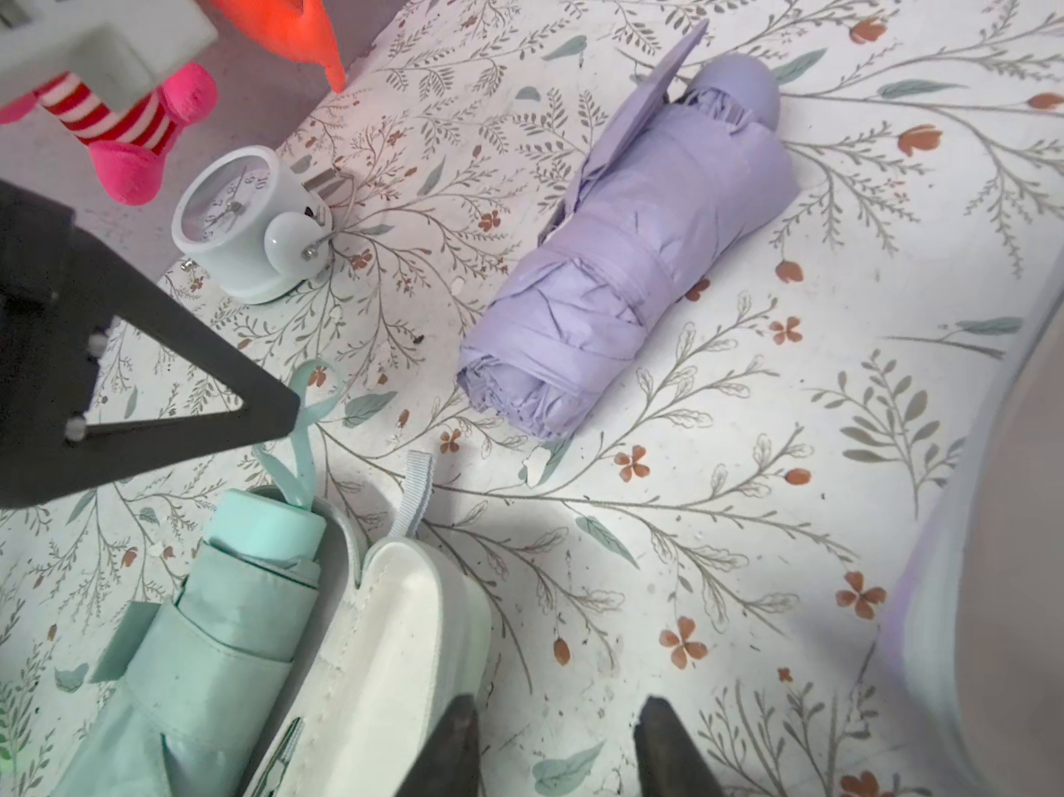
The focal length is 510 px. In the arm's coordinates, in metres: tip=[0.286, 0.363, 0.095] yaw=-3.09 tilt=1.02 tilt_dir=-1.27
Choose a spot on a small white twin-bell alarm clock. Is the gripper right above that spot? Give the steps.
Small white twin-bell alarm clock: pixel (250, 223)
Spot straight below the gripper: (652, 736)
Gap right in the picture ≈ -0.203 m
Gap up in the picture ≈ 0.243 m
Picture right, in the arm's axes = (cos(yaw), sin(yaw)) = (cos(-3.09), sin(-3.09)) = (-0.999, -0.052)
Picture up, in the arm's axes = (-sin(yaw), cos(yaw)) = (0.052, -0.999)
Move = gap right * picture right + gap up * picture up = -0.203 * (-0.999, -0.052) + 0.243 * (0.052, -0.999) = (0.215, -0.232) m
Goal = tip + move = (0.286, 0.363) + (0.215, -0.232) = (0.501, 0.131) m
Length of the move = sqrt(0.215^2 + (-0.232)^2) = 0.316 m
Lined up (within 0.02 m)? 0.316 >= 0.02, so no
